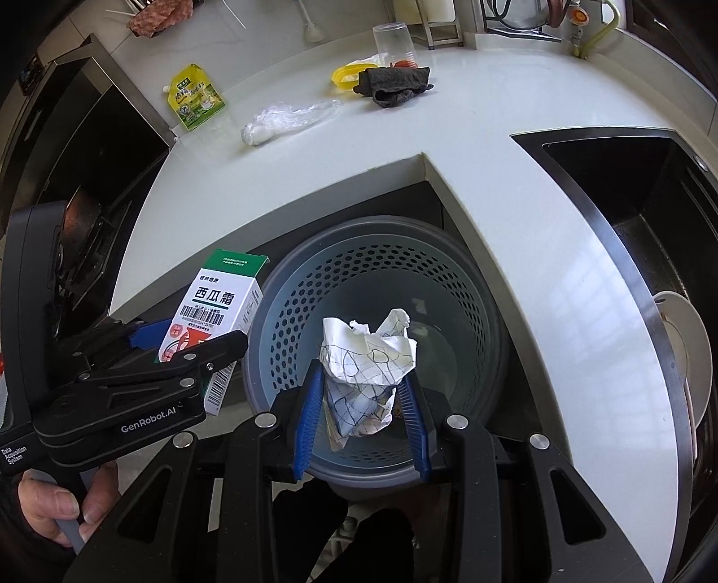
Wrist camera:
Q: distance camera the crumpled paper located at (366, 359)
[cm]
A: About 11.1 centimetres from the camera.
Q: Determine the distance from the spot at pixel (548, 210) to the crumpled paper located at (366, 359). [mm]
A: Straight line: 178 millimetres.
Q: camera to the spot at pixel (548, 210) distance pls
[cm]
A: About 16.6 centimetres from the camera.
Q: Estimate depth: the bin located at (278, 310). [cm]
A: 31.6 centimetres.
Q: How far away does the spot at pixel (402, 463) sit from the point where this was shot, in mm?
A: About 206 millimetres.
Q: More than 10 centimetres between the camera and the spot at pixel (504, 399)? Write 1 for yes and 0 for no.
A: 1
